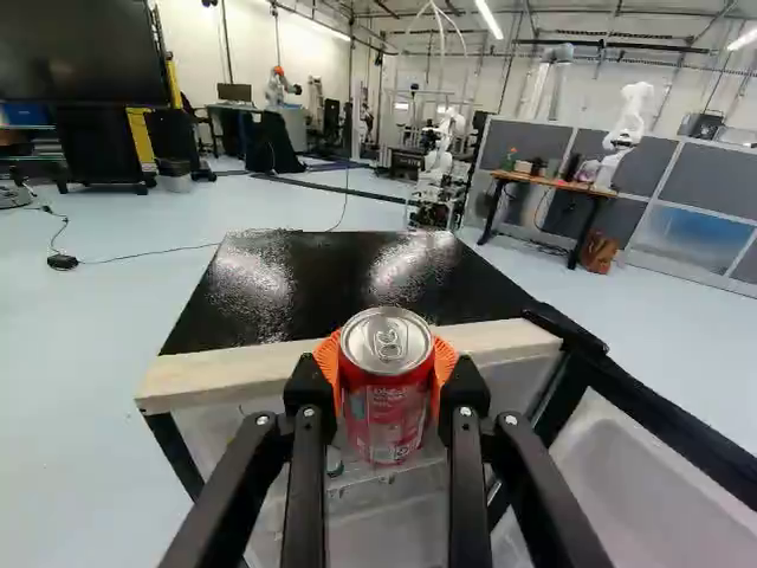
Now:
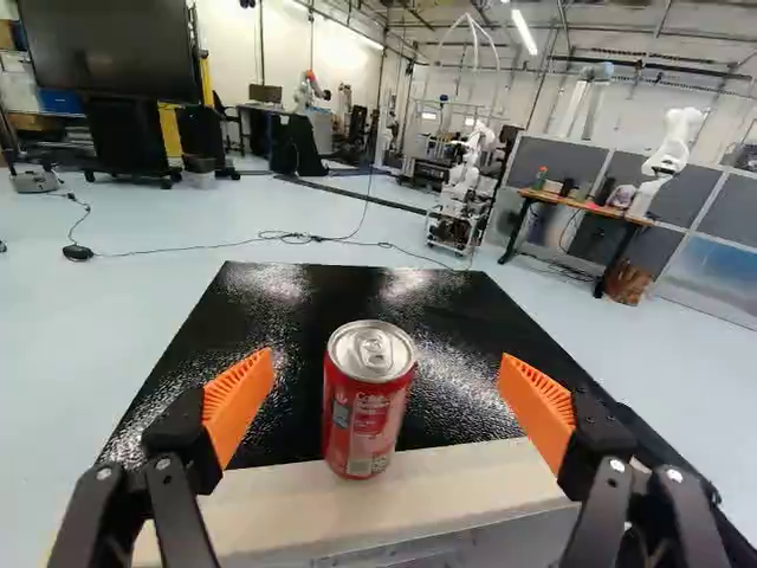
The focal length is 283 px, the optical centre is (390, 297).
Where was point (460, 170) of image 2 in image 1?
[434, 156]
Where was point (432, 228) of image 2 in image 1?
[412, 215]
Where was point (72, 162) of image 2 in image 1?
[43, 175]
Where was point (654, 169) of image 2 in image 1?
[613, 143]
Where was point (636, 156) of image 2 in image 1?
[599, 132]
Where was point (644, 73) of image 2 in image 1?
[606, 52]
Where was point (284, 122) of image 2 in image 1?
[256, 120]
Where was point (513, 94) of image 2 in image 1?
[483, 79]
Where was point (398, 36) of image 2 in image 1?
[364, 26]
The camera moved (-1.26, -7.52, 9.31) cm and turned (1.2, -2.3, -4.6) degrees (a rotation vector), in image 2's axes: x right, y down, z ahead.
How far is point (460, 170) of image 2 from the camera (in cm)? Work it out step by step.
In image 1: (434, 156)
Lens distortion: small
Without the rotation = (434, 156) rotated by (-1.2, 2.3, 4.6) degrees = (456, 167)
Shift in x = 456 - 460 = -4 px, too small to triangulate
Estimated depth ~ 259.1 cm
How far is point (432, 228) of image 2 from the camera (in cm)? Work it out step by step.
In image 1: (412, 215)
Lens distortion: small
Without the rotation = (412, 215) rotated by (-1.2, 2.3, 4.6) degrees = (430, 224)
Shift in y = 224 - 228 = -4 px, too small to triangulate
Estimated depth ~ 303.0 cm
